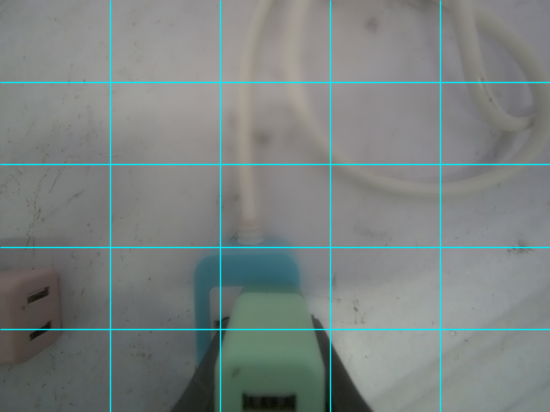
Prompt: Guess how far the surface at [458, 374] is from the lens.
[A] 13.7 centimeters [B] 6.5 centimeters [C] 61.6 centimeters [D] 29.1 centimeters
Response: [A] 13.7 centimeters

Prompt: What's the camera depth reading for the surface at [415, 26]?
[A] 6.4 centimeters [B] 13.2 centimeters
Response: [B] 13.2 centimeters

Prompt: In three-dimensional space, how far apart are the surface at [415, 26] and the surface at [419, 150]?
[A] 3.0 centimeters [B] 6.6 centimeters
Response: [B] 6.6 centimeters

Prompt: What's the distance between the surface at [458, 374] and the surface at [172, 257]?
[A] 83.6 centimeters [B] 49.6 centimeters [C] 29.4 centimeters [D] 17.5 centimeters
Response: [D] 17.5 centimeters

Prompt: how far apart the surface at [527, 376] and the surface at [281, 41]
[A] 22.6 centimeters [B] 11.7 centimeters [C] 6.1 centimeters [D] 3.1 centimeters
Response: [A] 22.6 centimeters

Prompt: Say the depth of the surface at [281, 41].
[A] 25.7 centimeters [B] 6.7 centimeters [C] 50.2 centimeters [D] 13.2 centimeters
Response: [D] 13.2 centimeters

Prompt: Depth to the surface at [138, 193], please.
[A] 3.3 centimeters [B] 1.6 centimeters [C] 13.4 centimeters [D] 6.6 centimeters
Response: [C] 13.4 centimeters

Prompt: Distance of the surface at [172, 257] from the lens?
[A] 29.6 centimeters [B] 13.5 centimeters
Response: [B] 13.5 centimeters

